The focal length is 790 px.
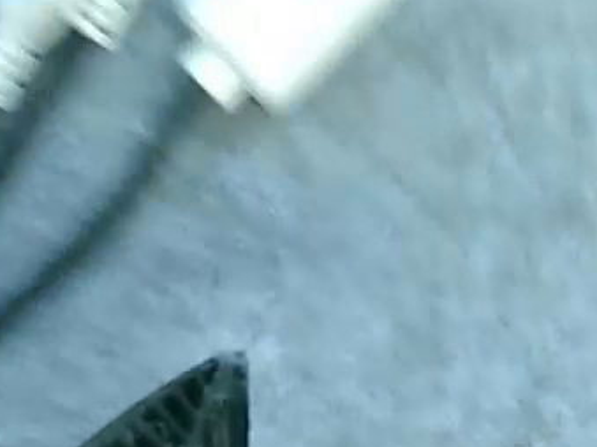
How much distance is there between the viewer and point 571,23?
0.632 feet

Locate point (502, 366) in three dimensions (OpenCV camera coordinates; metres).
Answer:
(0.047, 0.033, 0.182)

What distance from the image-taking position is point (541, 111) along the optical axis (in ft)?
0.621

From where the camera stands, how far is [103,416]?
0.175 m

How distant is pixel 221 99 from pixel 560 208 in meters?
0.083

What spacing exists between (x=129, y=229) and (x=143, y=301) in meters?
0.017

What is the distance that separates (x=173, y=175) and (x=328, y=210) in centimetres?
3.6

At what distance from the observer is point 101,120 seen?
0.182 m

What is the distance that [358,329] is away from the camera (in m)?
0.180

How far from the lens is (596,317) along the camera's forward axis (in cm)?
18.4

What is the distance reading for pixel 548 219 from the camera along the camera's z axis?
18.6cm

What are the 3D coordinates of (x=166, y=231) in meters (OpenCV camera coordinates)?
(-0.030, 0.002, 0.180)

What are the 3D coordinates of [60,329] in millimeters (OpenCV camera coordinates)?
(-53, 24, 176)

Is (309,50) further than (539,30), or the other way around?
(539,30)

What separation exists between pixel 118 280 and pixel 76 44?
0.055 meters

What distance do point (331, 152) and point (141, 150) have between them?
4.4 cm

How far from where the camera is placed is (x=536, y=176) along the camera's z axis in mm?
187

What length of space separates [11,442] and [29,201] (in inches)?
2.08

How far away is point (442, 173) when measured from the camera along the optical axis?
0.610ft
